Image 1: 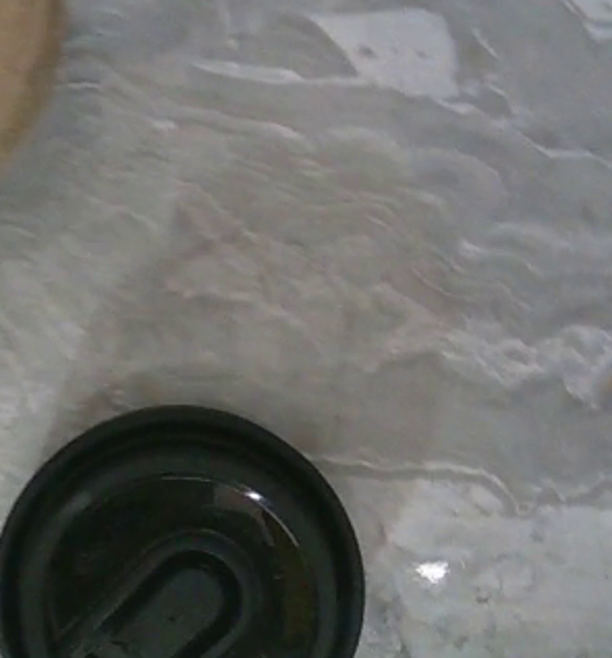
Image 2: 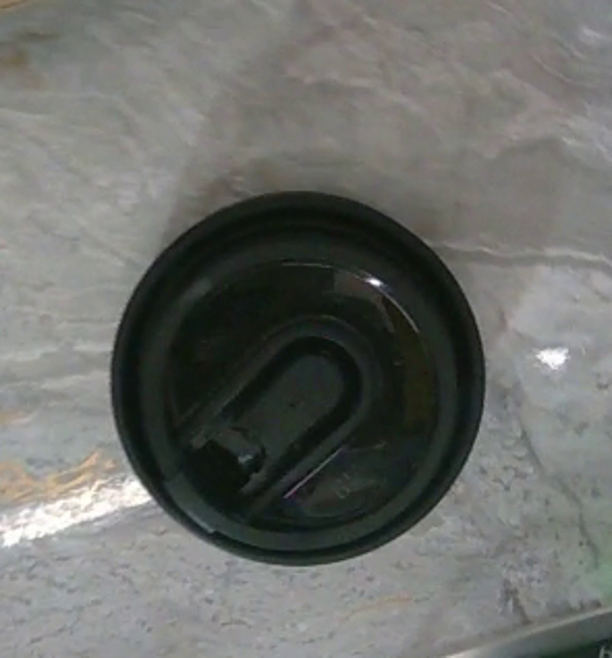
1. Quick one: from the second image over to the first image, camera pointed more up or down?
up
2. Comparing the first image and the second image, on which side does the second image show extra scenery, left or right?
left
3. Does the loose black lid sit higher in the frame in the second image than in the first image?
yes
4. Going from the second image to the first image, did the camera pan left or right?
right
